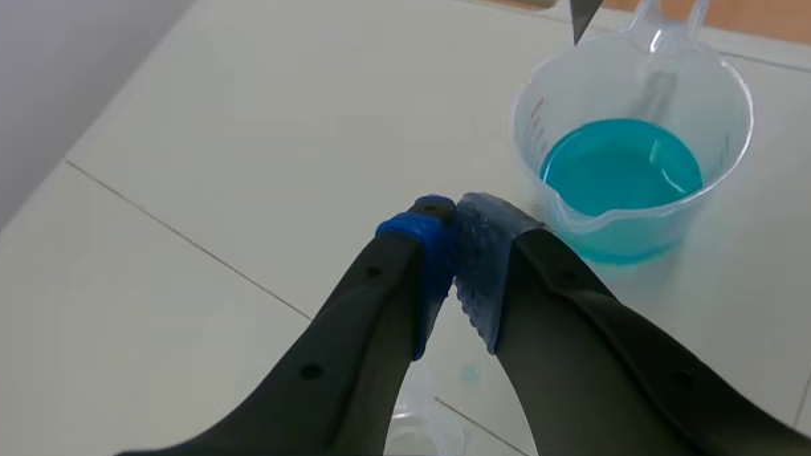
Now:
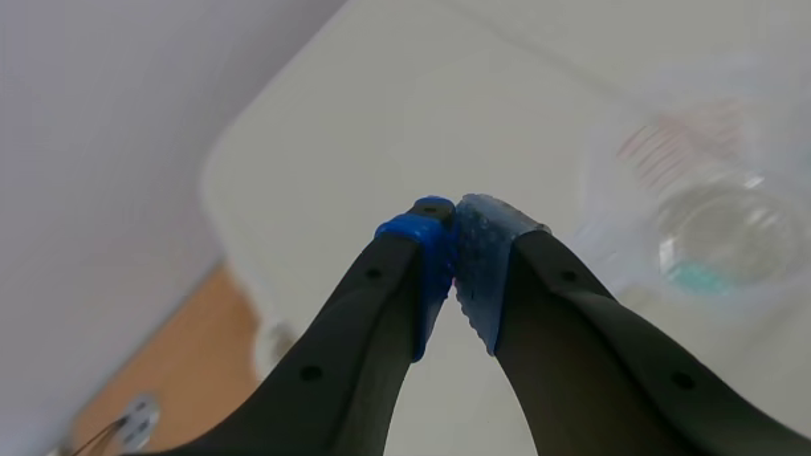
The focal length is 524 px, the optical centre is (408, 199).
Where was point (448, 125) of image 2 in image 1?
[145, 367]
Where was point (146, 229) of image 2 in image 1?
out of view
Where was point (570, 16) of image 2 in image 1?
[255, 230]
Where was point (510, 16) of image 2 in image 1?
[199, 231]
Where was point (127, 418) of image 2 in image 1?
out of view
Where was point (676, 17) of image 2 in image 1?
[345, 229]
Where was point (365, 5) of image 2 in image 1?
[48, 219]
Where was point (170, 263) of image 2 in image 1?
out of view
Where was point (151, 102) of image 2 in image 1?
out of view
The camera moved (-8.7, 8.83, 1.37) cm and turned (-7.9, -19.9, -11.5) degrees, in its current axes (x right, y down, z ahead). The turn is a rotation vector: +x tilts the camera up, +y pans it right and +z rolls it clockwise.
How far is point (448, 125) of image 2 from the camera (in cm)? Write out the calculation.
Match in image 1: (145, 367)
Lens distortion: small
With the camera's turn undone = (145, 367) rotated by (7.9, 19.9, 11.5) degrees = (332, 246)
Shift in y = 246 - 125 = 121 px
Pixels from centre = 246 - 199 = 47 px
Depth = (focal length · move down - pixels from centre · move ahead) / shift = (524 · 8.83 - 47 · 1.37) / 121 = (4626.92 - 64.39) / 121 = 4562.53 / 121 = 37.7 cm
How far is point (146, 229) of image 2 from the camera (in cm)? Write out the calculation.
Match in image 1: out of view, so can't triangulate
Depth by eye ≈ 68.8 cm
